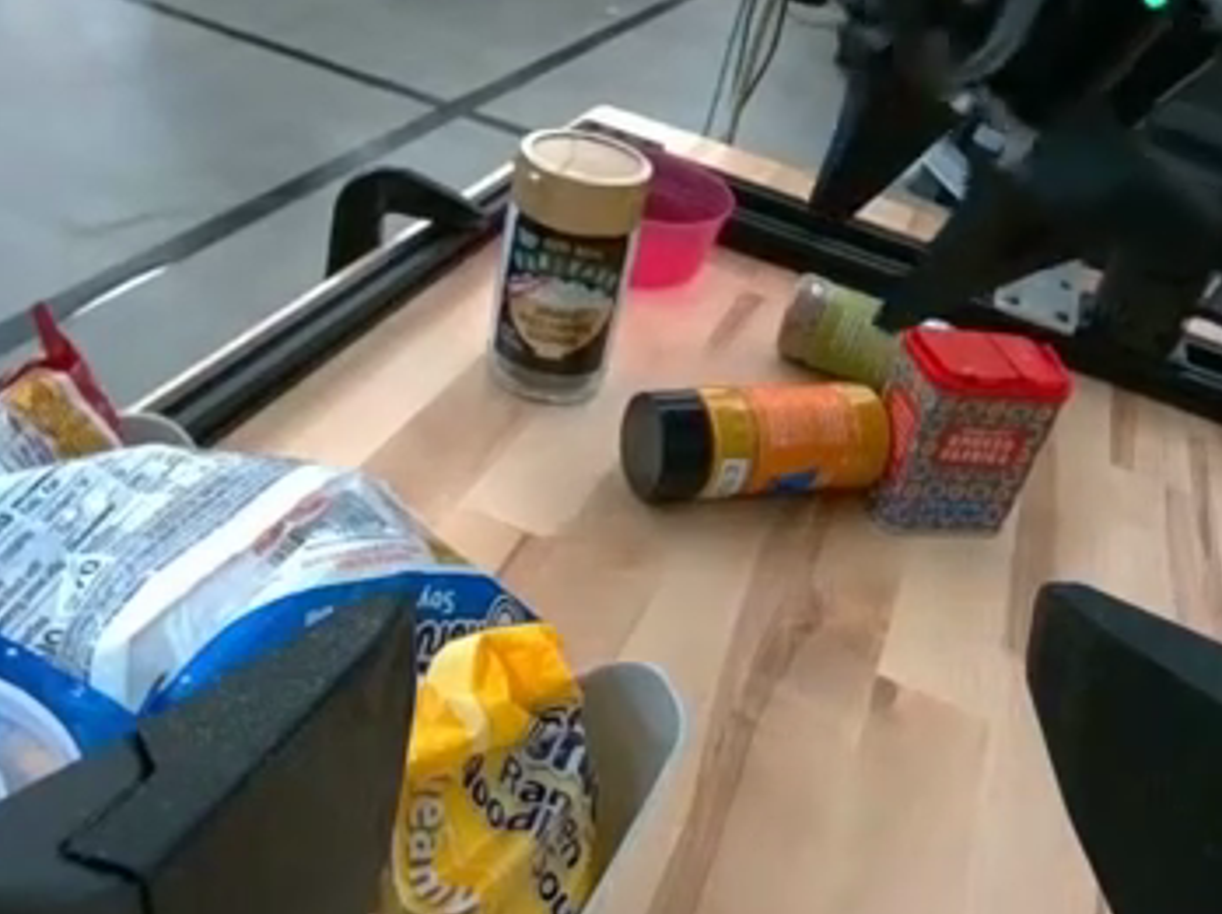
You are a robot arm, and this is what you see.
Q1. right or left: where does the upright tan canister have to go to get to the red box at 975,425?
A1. right

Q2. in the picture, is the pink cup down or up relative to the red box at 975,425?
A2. up

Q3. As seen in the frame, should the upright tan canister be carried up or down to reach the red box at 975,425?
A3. down

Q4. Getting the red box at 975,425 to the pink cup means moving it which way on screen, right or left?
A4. left

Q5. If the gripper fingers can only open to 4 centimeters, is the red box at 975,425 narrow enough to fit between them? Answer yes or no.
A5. no

